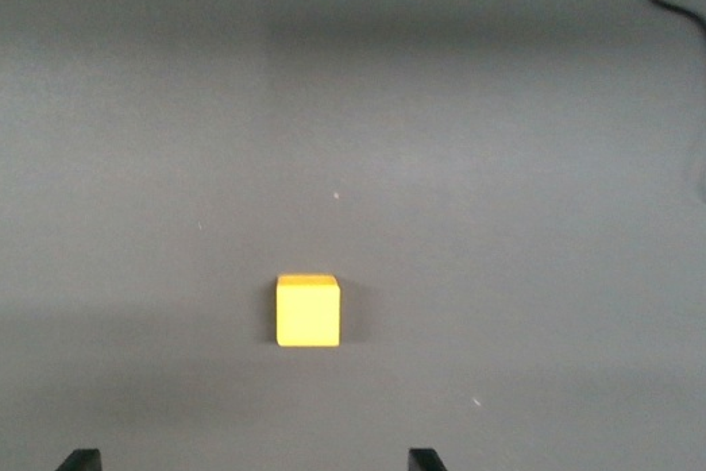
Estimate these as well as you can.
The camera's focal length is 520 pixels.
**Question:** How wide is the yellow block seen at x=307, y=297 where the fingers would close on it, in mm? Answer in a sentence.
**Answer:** The width of the yellow block seen at x=307, y=297 is 50 millimeters.

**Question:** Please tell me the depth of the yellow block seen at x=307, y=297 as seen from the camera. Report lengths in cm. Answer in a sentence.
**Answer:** From the lens, the yellow block seen at x=307, y=297 is about 42 centimeters away.

